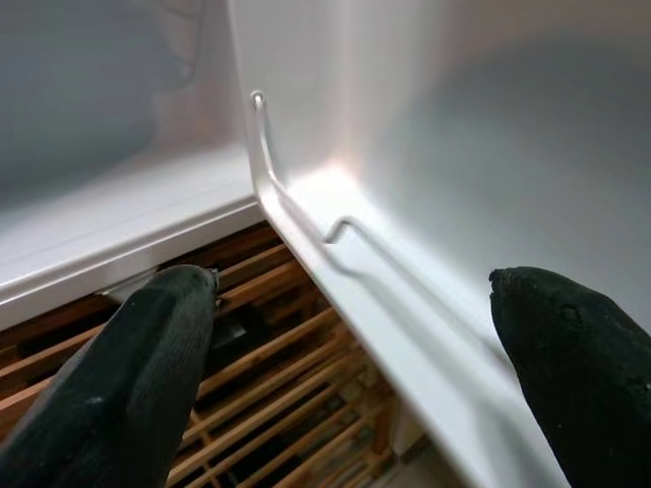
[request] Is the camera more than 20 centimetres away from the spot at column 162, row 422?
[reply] no
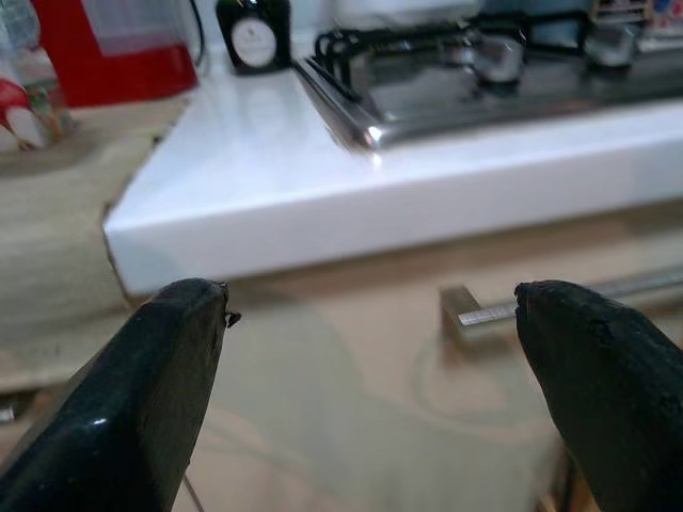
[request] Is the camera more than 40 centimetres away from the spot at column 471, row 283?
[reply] no
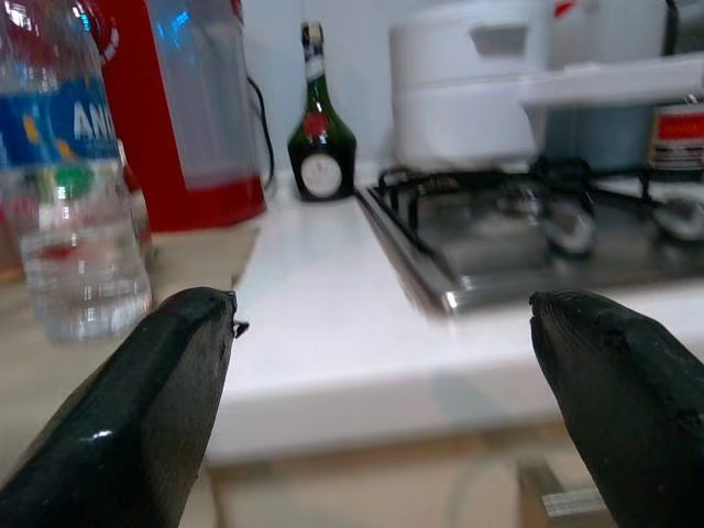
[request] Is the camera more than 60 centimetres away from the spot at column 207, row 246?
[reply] no
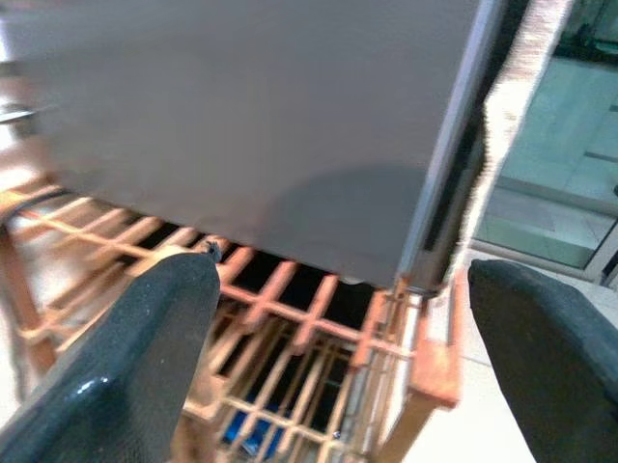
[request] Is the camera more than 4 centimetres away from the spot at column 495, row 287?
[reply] yes
